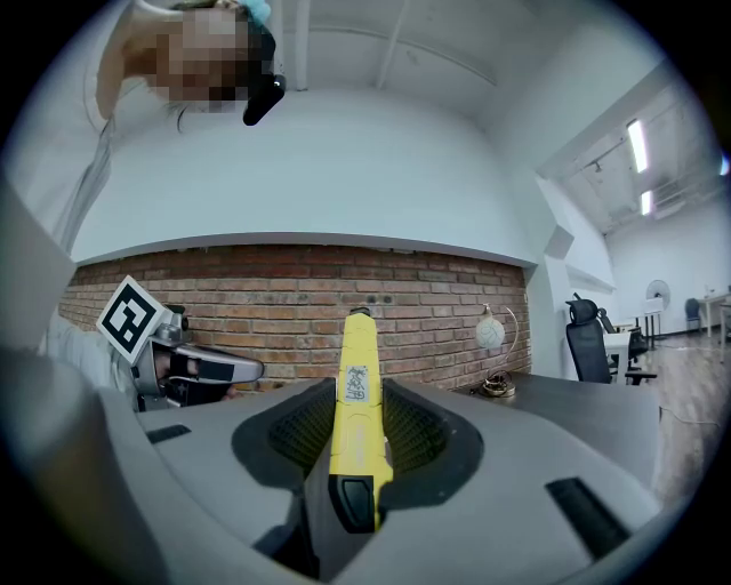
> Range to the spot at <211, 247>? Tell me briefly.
The spot at <211, 247> appears at a camera distance of 63.9 centimetres.
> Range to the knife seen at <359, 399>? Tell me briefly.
The knife seen at <359, 399> appears at a camera distance of 10.0 centimetres.
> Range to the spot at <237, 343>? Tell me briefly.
The spot at <237, 343> appears at a camera distance of 59.7 centimetres.
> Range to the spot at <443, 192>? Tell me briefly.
The spot at <443, 192> appears at a camera distance of 77.4 centimetres.
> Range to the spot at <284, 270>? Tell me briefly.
The spot at <284, 270> appears at a camera distance of 68.7 centimetres.
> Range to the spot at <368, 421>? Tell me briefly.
The spot at <368, 421> appears at a camera distance of 9.1 centimetres.
